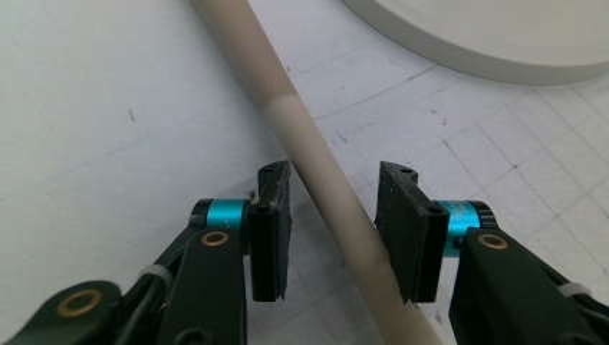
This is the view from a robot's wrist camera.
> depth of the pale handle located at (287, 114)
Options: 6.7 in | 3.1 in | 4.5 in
4.5 in
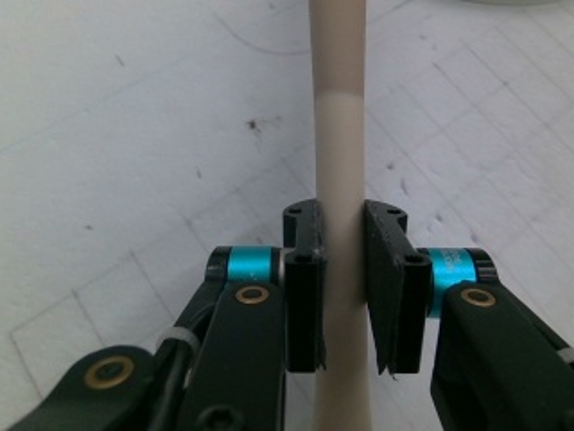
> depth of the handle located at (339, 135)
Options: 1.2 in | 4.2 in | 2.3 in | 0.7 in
4.2 in
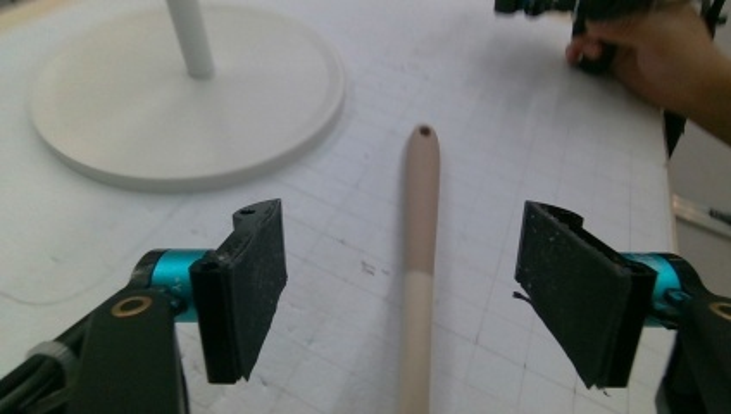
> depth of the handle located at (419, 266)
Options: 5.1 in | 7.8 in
7.8 in
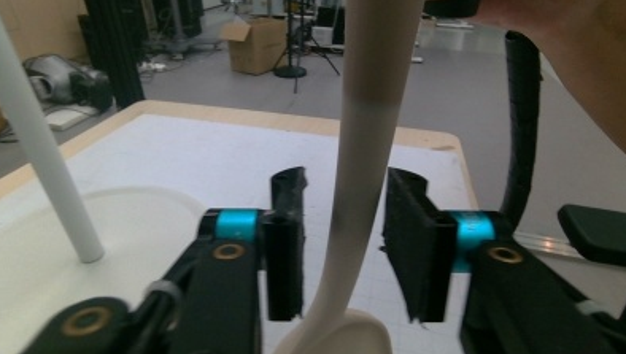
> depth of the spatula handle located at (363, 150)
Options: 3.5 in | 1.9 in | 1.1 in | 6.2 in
3.5 in
